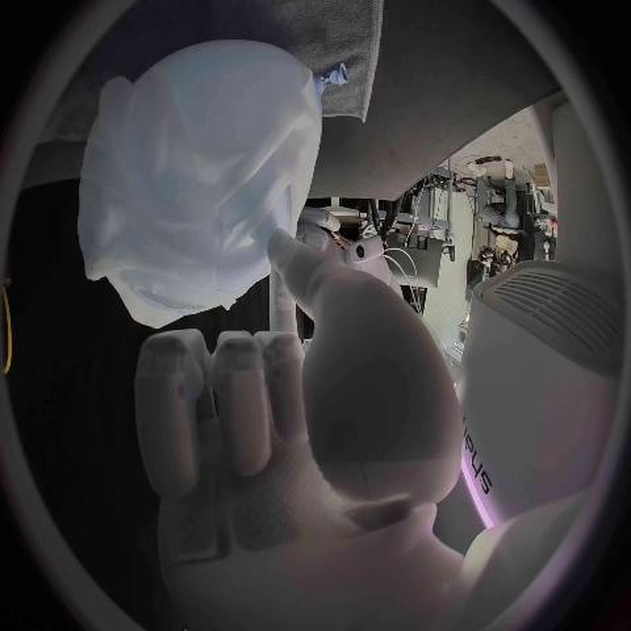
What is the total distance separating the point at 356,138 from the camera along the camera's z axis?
223 millimetres

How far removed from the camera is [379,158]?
273 millimetres

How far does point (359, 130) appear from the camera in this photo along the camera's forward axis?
0.658ft

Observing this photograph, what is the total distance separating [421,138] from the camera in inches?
7.13

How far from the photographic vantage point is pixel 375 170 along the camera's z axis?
32.7 cm

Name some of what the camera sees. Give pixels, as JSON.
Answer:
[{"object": "white sheet mask", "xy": [197, 171]}]

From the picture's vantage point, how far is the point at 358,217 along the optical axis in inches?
54.51

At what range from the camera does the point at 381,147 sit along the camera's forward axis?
23.5cm

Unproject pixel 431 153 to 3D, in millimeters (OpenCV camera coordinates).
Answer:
(203, -217, 206)

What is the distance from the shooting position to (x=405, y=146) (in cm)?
21.4
